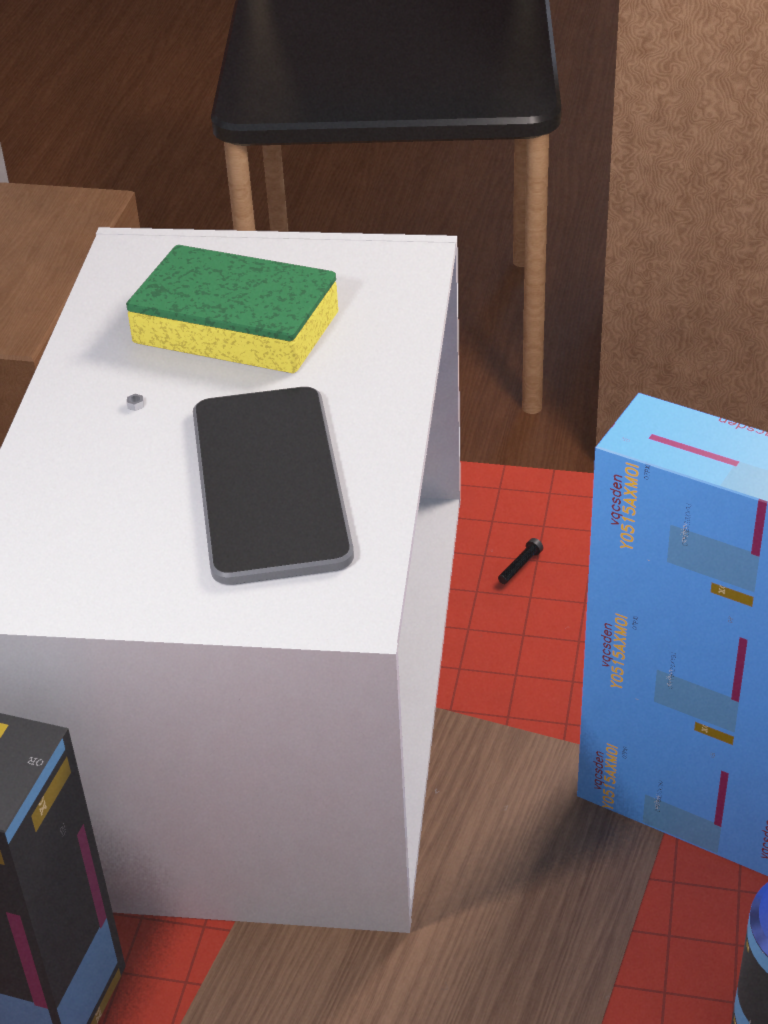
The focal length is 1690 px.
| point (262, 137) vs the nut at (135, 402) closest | the nut at (135, 402) |
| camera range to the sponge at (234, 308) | 1027 millimeters |
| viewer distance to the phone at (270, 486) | 932 millimeters |
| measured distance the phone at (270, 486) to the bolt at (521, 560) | 335 millimeters |
